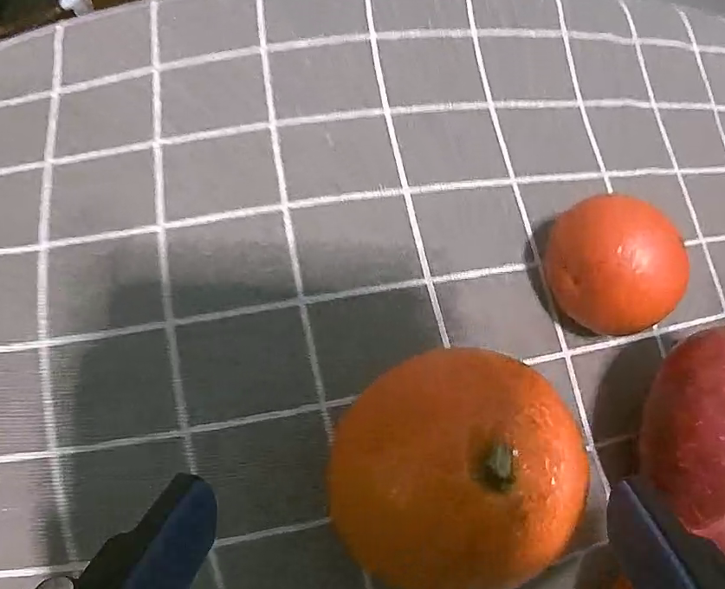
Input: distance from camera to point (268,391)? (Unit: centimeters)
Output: 14.9 centimeters.
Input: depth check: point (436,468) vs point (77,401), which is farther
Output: Point (77,401).
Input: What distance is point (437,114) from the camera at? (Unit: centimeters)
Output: 18.5 centimeters.
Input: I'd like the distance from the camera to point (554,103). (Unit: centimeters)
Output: 19.2 centimeters.
